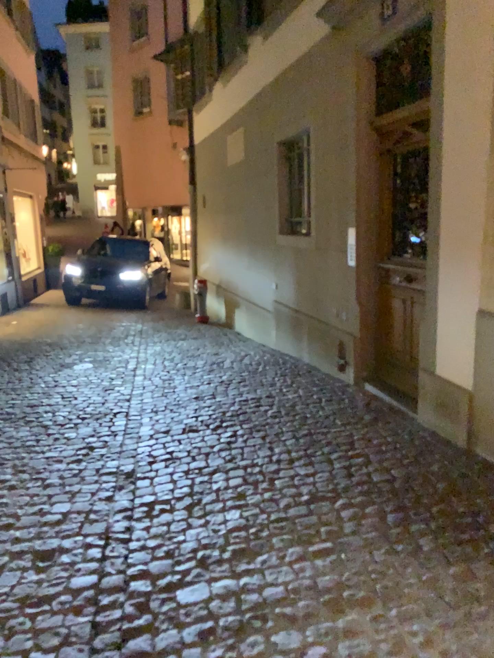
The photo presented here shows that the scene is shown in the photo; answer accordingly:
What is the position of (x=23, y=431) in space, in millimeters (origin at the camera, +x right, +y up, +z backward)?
(-1608, -795, -3914)

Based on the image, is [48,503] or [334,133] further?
[334,133]

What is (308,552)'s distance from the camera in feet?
7.21

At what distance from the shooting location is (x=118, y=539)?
244cm

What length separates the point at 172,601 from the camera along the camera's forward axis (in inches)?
78.0

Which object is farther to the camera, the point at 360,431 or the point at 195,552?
the point at 360,431

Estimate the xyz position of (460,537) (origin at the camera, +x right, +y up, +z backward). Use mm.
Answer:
(870, -874, -2197)

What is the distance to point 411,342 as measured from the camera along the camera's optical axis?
12.8 ft

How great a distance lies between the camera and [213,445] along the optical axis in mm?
3477

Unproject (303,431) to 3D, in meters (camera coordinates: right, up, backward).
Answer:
(0.38, -0.72, -3.56)

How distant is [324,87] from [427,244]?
6.51 feet

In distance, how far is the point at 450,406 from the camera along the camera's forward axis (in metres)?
3.15

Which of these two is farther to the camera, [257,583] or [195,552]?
[195,552]

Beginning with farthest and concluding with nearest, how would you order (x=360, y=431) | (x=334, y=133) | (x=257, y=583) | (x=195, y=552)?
(x=334, y=133), (x=360, y=431), (x=195, y=552), (x=257, y=583)

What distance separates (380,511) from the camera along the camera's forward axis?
245 centimetres

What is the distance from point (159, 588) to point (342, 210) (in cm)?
333

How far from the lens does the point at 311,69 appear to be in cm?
462

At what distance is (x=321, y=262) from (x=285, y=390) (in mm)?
1254

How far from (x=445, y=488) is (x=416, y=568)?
0.67 m

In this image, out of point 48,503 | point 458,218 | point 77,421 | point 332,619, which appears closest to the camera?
point 332,619

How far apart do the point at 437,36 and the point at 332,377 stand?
2.82 meters

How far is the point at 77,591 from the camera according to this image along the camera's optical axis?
82.1 inches

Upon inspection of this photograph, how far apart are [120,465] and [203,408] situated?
1.08 metres
